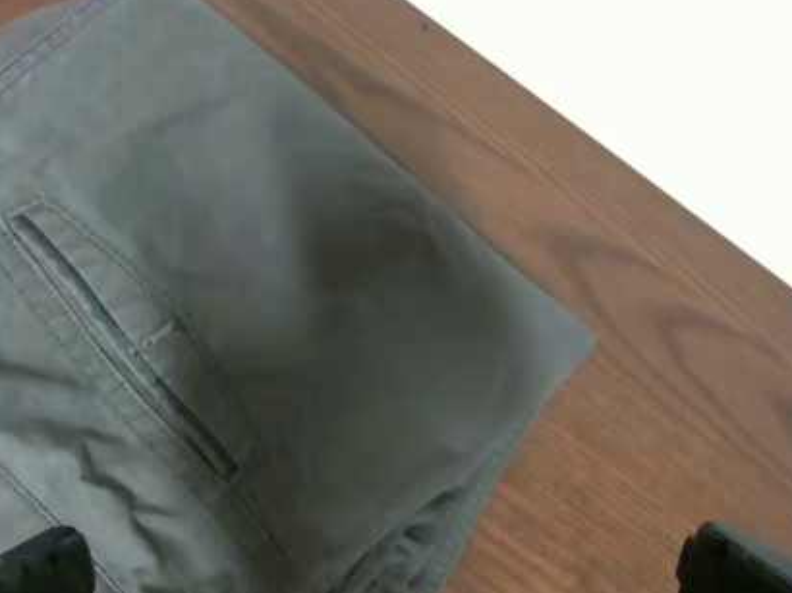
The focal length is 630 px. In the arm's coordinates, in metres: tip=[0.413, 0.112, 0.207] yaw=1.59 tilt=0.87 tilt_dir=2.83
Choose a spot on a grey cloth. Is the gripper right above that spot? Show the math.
Grey cloth: at (219, 362)
Where the gripper would land: (235, 562)
Offset right in the image: about -0.014 m
Offset up in the image: about 0.077 m
Image right, in the arm's axes = (cos(yaw), sin(yaw)) = (cos(1.59), sin(1.59)) = (-0.019, 1.000)
Image up, in the arm's axes = (-sin(yaw), cos(yaw)) = (-1.000, -0.019)
Move = offset right * image right + offset up * image up = -0.014 * (-0.019, 1.000) + 0.077 * (-1.000, -0.019) = (-0.077, -0.015) m
Goal = tip + move = (0.413, 0.112) + (-0.077, -0.015) = (0.336, 0.097) m
Length of the move = sqrt((-0.077)^2 + (-0.015)^2) = 0.078 m
Lined up (within 0.02 m)? 0.078 >= 0.02, so no
